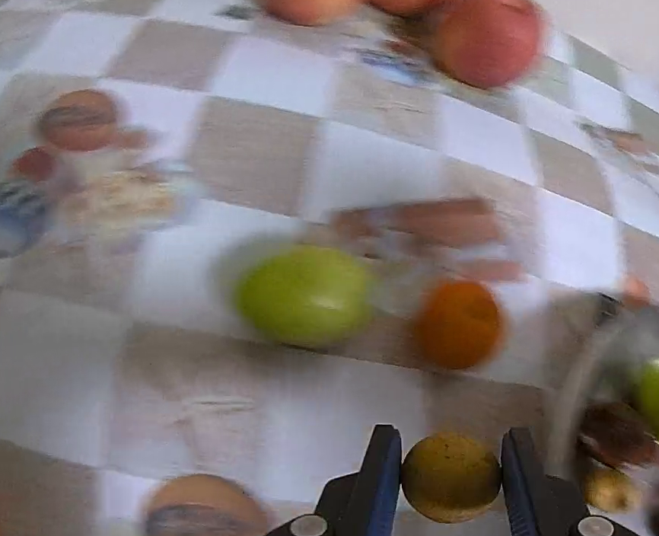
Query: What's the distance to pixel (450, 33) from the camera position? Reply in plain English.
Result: 277 mm, roughly.
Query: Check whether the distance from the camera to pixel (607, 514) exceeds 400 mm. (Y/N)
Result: N
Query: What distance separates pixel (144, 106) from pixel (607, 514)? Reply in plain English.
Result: It comes to 320 mm.
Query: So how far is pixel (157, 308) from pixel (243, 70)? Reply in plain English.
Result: Estimated: 143 mm.
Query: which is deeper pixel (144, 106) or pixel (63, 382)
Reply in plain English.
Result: That's pixel (144, 106).
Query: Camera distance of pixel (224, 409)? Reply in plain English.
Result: 174 mm.
